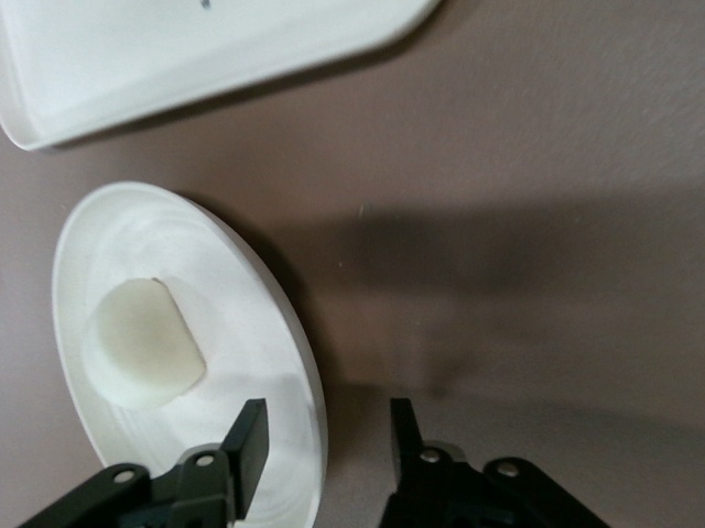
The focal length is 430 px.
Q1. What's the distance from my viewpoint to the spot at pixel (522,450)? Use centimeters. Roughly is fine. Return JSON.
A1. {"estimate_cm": 14}

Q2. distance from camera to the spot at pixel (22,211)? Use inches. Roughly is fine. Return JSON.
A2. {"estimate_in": 12}

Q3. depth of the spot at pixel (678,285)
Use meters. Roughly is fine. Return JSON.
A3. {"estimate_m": 0.11}

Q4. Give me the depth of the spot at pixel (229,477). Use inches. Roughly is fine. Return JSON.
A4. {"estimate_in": 4}

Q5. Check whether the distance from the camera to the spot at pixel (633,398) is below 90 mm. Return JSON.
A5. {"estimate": false}

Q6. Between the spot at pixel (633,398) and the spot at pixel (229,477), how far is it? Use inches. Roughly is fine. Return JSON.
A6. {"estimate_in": 5}

